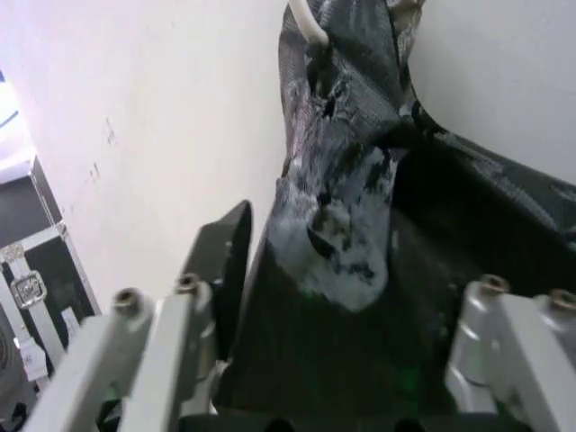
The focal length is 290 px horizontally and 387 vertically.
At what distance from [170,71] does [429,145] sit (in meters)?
0.226

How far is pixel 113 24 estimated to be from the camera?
0.292 metres

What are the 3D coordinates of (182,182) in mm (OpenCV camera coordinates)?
(-102, -26, 292)

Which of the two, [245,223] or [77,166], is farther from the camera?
[77,166]

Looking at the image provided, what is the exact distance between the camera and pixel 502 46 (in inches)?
4.35

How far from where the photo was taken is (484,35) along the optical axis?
113 millimetres

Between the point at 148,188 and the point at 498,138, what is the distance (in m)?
0.338

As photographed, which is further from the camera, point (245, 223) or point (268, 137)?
point (268, 137)

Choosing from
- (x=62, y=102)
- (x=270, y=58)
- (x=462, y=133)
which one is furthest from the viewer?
(x=62, y=102)

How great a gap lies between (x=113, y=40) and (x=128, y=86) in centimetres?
3.7

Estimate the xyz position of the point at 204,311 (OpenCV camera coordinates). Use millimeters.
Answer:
(-22, 19, 79)

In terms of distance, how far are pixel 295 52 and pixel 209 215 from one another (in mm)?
185

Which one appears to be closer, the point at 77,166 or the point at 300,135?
the point at 300,135

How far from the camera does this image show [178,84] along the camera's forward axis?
0.250 meters

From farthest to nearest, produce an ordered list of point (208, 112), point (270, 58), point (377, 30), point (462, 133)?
point (208, 112) > point (270, 58) > point (462, 133) > point (377, 30)

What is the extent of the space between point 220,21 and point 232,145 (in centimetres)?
6.5

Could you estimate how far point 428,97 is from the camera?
13.1cm

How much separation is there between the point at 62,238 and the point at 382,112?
1.207m

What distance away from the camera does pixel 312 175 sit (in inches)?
4.12

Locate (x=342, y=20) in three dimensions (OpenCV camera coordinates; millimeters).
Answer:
(21, -53, 105)

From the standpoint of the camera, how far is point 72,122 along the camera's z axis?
453 millimetres

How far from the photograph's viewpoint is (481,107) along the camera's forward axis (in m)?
0.119

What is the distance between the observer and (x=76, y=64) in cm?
38.0
